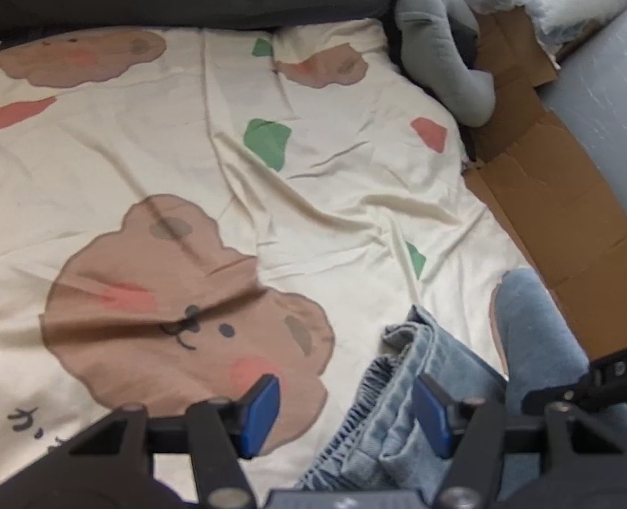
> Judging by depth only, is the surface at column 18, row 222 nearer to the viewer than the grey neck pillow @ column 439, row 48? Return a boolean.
true
